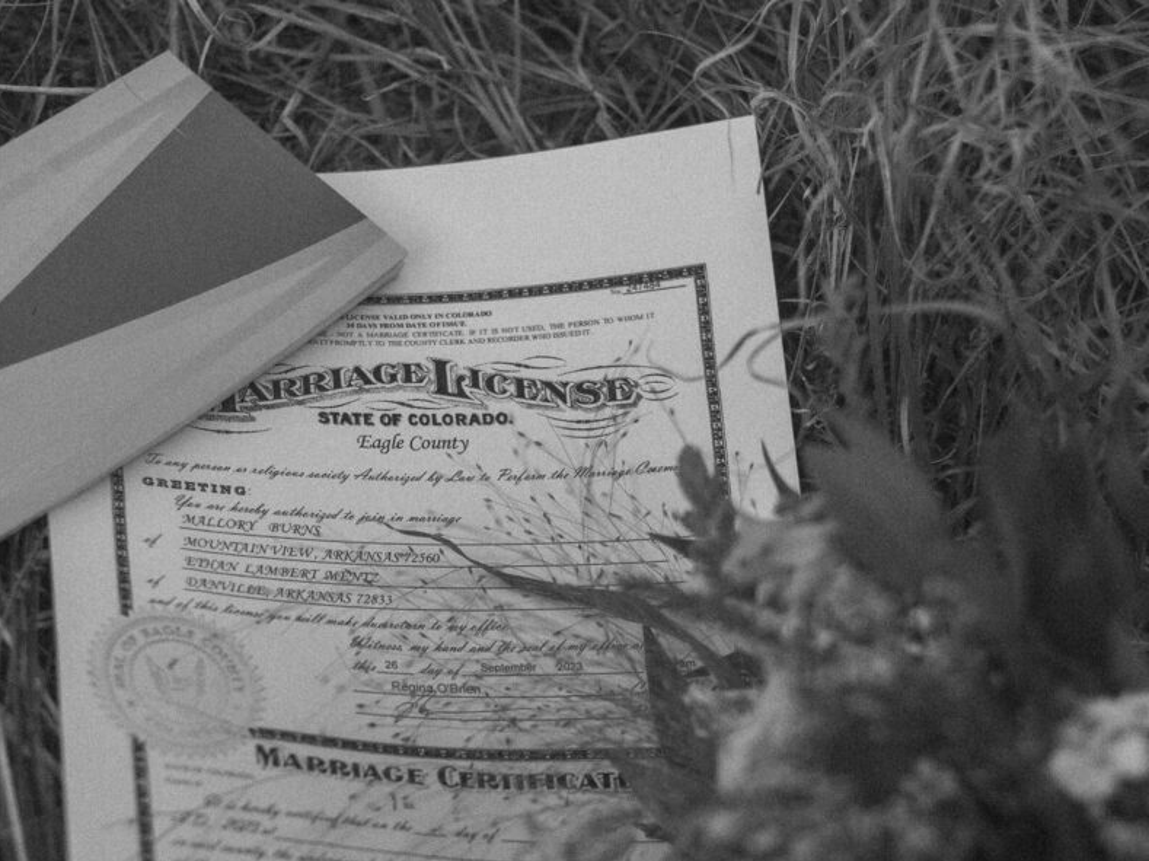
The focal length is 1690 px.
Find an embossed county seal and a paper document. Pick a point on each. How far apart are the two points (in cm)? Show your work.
Embossed county seal: pixel (176, 683), depth ≈ 46.8 cm
Paper document: pixel (380, 627), depth ≈ 47.6 cm
Offset in the image plane ≈ 5.8 cm
Depth offset = 47.6 - 46.8 = 0.8 cm
Straight-line distance = sqrt(offset in the image plane^2 + depth offset^2) = sqrt(5.8^2 + 0.8^2) = 5.9 cm
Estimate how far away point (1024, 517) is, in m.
0.37
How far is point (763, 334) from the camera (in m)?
0.49
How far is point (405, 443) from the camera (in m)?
0.50
